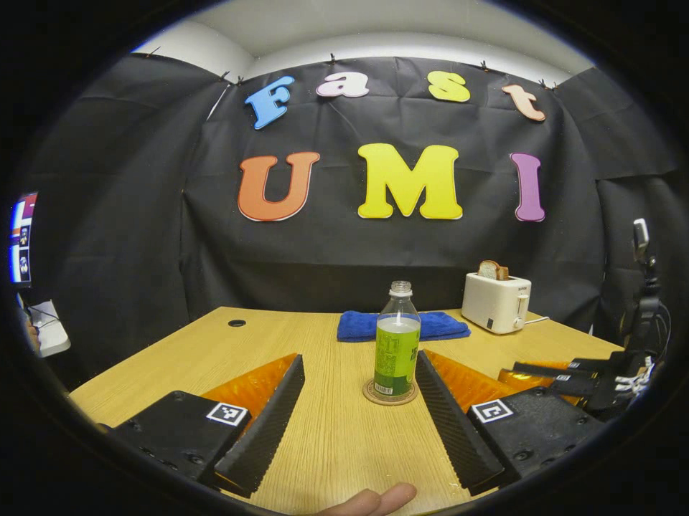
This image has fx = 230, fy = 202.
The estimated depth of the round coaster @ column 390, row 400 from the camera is 0.248 meters.
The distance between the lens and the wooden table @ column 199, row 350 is 0.365 meters.
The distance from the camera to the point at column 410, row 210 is 0.649 meters.
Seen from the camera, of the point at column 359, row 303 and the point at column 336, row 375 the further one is the point at column 359, row 303.
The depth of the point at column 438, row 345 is 0.429 meters.
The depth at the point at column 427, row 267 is 0.651 meters.
